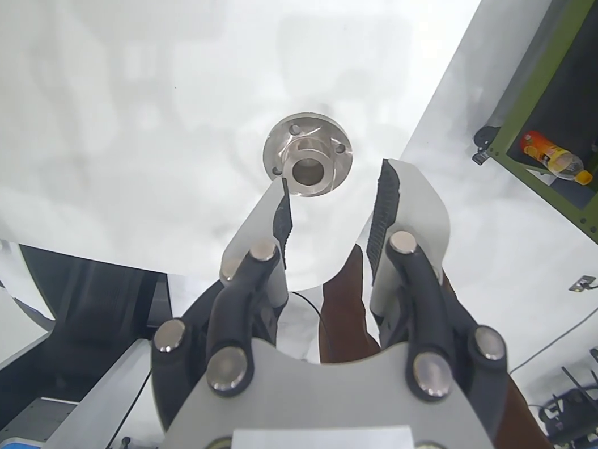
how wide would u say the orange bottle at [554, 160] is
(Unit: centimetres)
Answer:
Roughly 7 cm.
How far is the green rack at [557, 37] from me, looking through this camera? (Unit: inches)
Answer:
25 in from the camera.
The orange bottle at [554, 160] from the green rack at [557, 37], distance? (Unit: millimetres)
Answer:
They're about 305 mm apart.
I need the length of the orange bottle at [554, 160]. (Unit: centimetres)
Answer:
Maybe 20 cm.
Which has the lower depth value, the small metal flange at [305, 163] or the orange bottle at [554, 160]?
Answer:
The small metal flange, it seems.
